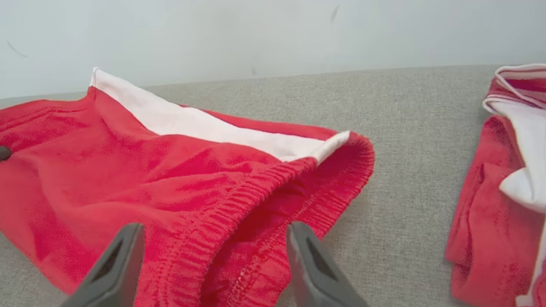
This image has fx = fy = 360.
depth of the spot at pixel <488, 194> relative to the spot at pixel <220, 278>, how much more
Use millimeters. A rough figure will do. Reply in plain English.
Close to 33 mm.
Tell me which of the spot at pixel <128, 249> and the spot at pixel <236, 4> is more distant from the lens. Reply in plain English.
The farther one is the spot at pixel <236, 4>.
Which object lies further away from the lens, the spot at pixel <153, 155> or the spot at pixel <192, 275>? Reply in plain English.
The spot at pixel <153, 155> is the farther one.
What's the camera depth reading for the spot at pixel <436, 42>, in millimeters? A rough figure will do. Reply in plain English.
Roughly 472 mm.
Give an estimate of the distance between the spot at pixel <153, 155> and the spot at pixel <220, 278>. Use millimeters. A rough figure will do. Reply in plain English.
That's roughly 118 mm.
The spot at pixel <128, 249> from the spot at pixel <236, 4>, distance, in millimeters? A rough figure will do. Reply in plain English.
They're about 458 mm apart.
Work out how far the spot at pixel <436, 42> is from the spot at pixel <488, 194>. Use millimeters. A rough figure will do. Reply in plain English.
Roughly 347 mm in a straight line.
